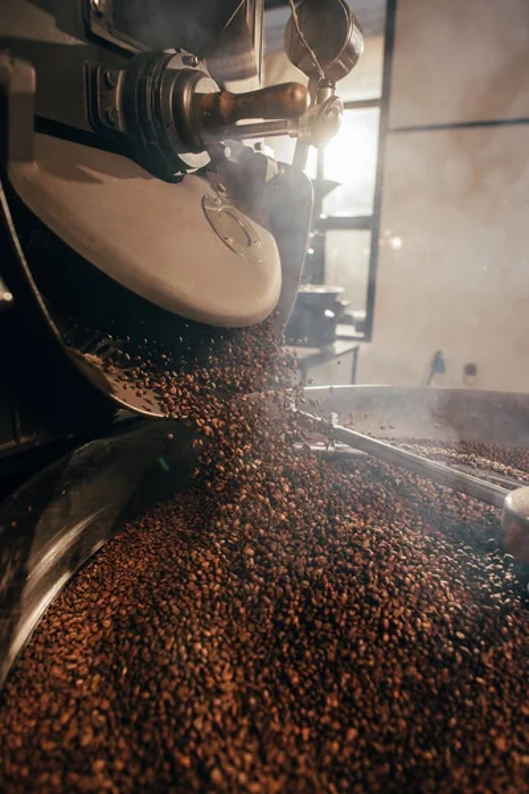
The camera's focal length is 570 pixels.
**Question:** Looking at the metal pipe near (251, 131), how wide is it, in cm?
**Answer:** 1.7

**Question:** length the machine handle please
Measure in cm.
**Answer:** 12.5

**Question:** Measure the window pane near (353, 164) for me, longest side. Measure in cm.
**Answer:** 47.3

